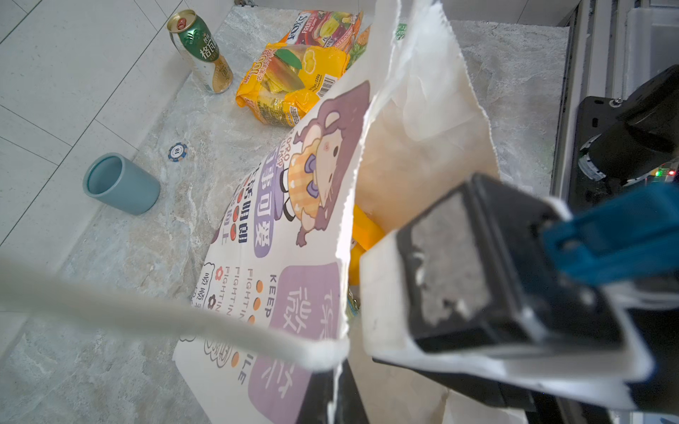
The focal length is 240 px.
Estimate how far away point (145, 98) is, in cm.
51.3
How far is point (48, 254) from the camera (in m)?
0.427
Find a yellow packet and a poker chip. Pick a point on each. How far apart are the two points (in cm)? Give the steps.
Yellow packet: pixel (293, 74), depth ≈ 41.8 cm
Poker chip: pixel (178, 151), depth ≈ 47.1 cm
Offset across the image ≈ 26.2 cm
Depth offset = 47.1 − 41.8 = 5.3 cm
Straight-line distance = √(offset across the image² + depth offset²) = √(26.2² + 5.3²) = 26.7 cm
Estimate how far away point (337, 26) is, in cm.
47.0
